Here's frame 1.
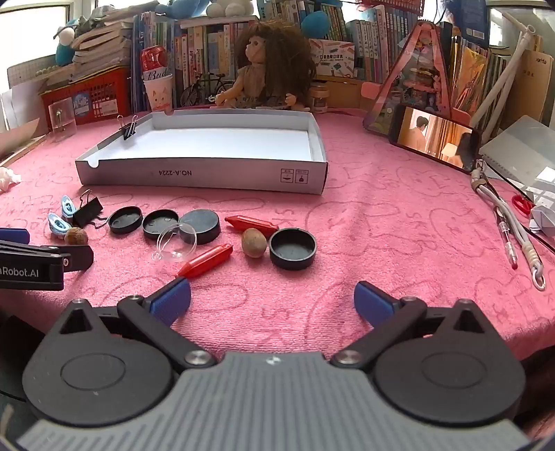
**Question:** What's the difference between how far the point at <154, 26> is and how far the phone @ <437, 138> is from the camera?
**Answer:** 0.124m

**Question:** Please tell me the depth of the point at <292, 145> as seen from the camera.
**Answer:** 0.362m

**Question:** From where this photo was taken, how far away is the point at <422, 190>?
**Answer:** 0.277m

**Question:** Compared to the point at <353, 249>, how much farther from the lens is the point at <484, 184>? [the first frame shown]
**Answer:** 0.087m

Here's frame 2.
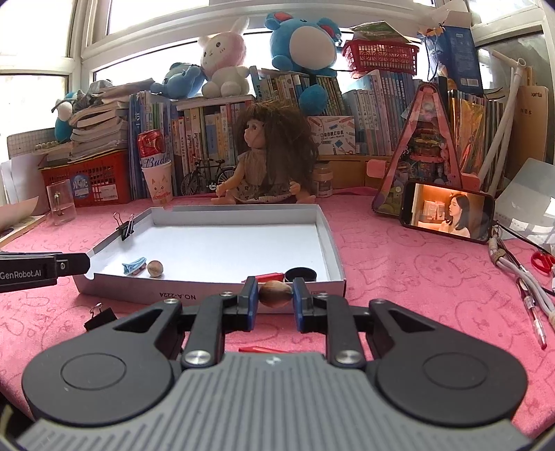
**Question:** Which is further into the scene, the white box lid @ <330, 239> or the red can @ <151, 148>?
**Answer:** The red can

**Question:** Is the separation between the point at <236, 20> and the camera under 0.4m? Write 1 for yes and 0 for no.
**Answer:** 0

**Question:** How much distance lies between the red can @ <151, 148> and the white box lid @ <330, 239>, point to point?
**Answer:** 0.471m

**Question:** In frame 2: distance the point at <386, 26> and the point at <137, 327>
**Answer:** 0.650m

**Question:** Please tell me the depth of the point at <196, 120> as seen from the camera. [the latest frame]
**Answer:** 0.619m

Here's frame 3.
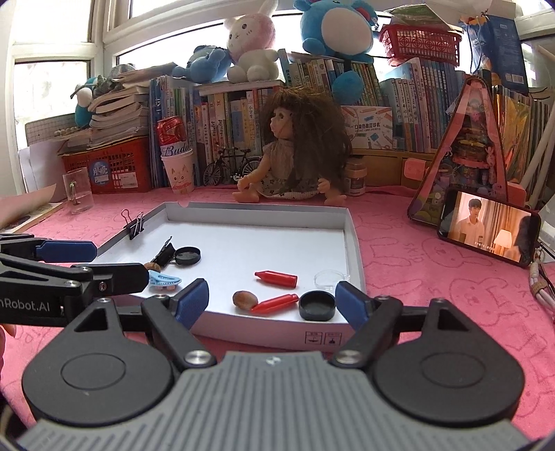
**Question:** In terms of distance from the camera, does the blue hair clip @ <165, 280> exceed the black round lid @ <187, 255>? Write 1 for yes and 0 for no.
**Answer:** 0

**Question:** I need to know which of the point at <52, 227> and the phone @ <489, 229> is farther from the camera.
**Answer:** The point at <52, 227>

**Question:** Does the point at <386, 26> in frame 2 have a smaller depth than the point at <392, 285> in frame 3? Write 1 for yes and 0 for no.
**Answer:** 0

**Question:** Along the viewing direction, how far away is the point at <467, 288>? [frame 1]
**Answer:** 0.153m

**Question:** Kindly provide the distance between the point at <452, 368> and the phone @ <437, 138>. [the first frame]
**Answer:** 0.431m

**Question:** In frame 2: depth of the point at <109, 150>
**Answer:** 0.570m

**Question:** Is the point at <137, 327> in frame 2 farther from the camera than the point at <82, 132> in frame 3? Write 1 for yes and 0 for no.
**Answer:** 0

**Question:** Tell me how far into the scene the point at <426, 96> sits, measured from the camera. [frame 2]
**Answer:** 0.339m

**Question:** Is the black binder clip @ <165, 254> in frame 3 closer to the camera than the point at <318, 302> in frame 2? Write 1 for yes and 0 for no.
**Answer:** 0

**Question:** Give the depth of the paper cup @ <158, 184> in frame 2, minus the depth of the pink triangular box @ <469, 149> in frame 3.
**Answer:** 0.280m

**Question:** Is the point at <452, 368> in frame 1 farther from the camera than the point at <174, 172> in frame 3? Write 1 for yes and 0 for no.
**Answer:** 0

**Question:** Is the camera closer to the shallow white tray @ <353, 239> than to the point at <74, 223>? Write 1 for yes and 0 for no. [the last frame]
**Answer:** 1

